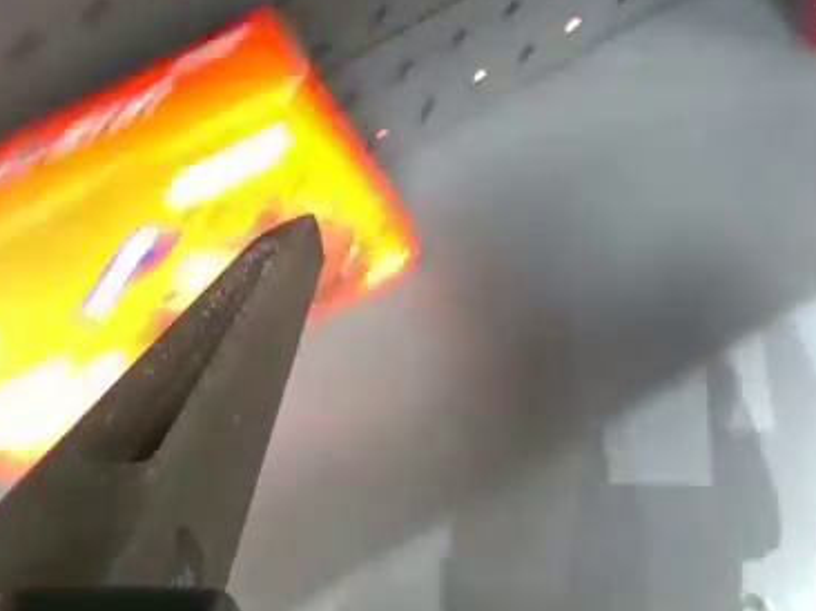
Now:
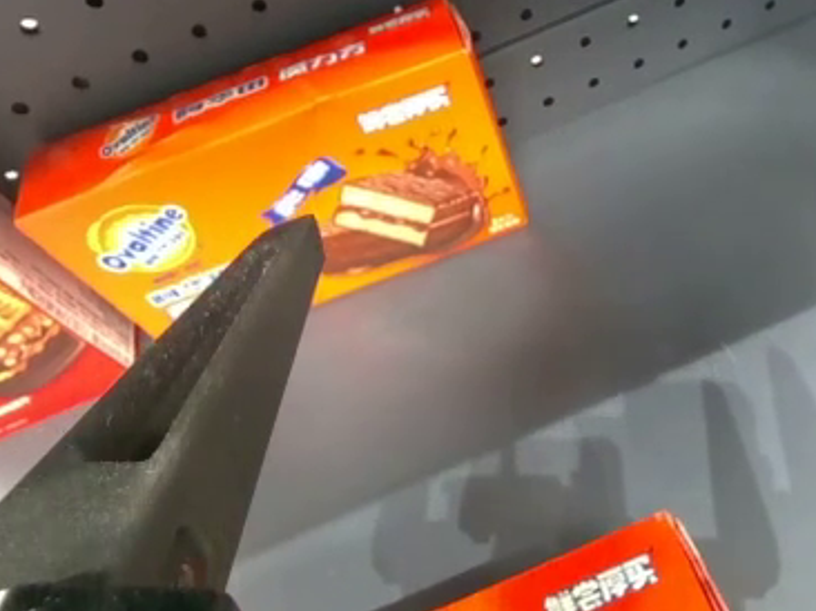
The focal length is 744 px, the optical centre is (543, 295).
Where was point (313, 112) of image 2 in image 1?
[118, 175]
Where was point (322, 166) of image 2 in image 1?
[144, 236]
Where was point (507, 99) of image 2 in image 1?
[376, 112]
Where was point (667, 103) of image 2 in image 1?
[566, 95]
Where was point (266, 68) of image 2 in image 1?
[44, 129]
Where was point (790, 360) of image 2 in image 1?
[728, 404]
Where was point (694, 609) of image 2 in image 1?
out of view
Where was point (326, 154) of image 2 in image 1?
[147, 223]
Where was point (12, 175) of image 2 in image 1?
out of view
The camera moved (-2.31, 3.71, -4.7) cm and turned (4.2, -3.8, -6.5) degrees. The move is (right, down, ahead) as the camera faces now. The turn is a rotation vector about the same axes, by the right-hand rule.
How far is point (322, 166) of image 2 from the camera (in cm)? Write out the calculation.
In image 1: (144, 236)
Lens distortion: small
Corrected for the turn = (144, 236) rotated by (-4.2, 3.8, 6.5) degrees = (213, 251)
Shift in x = 213 - 322 = -109 px
Pixels from centre = 213 - 543 = -330 px
Depth = (focal length × move right - pixels from centre × move ahead) / shift = (744 × (-2.31) - (-330) × (-4.7)) / (-109) = (-1718.64 - 1551) / (-109) = -3269.64 / (-109) = 30.0 cm
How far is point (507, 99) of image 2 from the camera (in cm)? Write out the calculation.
In image 1: (376, 112)
Lens distortion: small
Corrected for the turn = (376, 112) rotated by (-4.2, 3.8, 6.5) degrees = (447, 156)
Shift in x = 447 - 507 = -60 px
Pixels from centre = 447 - 543 = -96 px
Depth = (focal length × move right - pixels from centre × move ahead) / shift = (744 × (-2.31) - (-96) × (-4.7)) / (-60) = (-1718.64 - 451.2) / (-60) = -2169.84 / (-60) = 36.2 cm
